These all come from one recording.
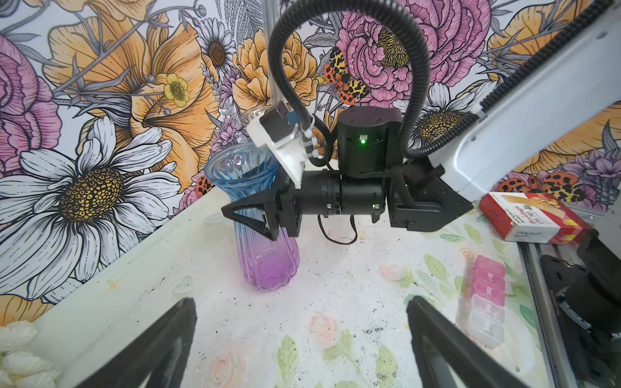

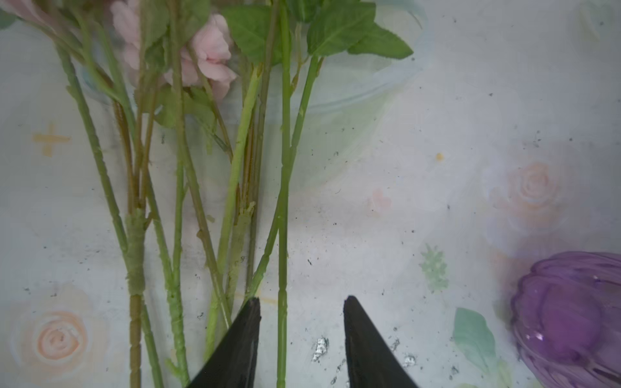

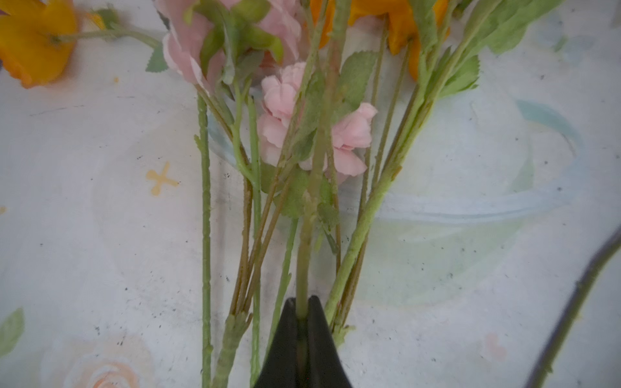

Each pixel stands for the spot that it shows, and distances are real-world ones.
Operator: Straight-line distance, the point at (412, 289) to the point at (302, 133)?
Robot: 4.8in
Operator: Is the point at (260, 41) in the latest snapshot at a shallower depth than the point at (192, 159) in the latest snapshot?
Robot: yep
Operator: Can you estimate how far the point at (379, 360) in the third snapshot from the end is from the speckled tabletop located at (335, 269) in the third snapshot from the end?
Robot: 5.7in
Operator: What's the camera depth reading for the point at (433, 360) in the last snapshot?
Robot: 5.6in
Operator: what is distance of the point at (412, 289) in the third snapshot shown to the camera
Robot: 5.8in
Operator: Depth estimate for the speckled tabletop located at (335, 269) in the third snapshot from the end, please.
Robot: 16.4in
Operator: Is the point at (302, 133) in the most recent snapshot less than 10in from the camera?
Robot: yep
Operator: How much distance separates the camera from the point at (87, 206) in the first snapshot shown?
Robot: 15.9in
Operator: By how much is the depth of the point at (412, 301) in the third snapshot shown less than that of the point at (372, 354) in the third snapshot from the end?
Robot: 6.5in
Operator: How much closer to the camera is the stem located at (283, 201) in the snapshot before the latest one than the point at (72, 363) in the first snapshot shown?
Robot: 5.9in
